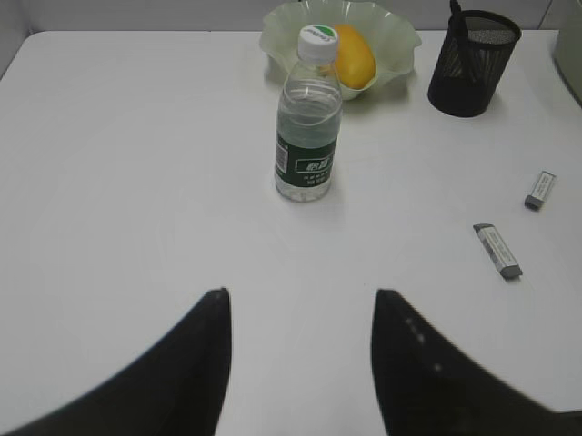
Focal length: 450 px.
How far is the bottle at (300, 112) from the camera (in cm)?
39.3
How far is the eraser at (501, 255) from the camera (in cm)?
42.1
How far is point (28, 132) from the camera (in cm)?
50.6
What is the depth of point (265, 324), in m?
0.370
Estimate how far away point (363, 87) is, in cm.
55.9
